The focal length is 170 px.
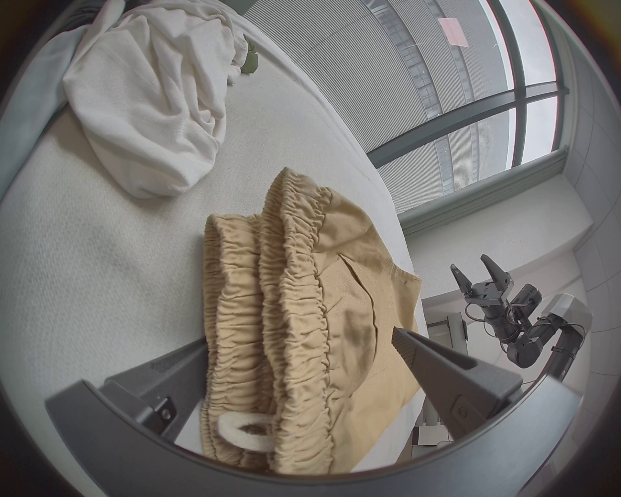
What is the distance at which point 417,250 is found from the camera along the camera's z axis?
173.8 cm

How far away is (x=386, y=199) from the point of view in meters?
0.860

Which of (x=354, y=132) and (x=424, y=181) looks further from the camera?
(x=424, y=181)

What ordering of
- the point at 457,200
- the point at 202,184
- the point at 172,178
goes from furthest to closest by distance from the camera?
the point at 457,200 → the point at 202,184 → the point at 172,178

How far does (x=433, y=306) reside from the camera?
190.3 centimetres

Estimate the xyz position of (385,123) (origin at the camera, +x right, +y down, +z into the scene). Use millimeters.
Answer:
(570, -946, 1018)

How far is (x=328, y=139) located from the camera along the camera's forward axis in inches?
12.93

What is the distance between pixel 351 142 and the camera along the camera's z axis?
60.3 centimetres

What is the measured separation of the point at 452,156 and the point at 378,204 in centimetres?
130.6

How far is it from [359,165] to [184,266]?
22.96 inches

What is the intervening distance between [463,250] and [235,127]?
2.130 meters

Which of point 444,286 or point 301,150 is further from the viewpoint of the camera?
point 444,286

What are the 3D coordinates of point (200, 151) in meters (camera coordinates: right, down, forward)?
(-0.067, -0.059, 0.083)

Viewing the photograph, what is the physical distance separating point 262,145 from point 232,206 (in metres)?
0.084

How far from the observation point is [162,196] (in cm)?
6.6

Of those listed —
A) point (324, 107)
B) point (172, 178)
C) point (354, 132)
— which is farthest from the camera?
point (354, 132)

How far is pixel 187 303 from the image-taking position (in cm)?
6.4

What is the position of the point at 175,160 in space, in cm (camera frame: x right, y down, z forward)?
(-6.5, -4.2, 6.1)

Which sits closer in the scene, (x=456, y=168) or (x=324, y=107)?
(x=324, y=107)

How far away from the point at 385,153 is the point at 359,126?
0.969 feet

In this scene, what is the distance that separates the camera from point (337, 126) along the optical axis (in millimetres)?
500

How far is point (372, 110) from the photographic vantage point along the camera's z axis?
0.938 m

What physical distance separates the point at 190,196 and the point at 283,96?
283 millimetres
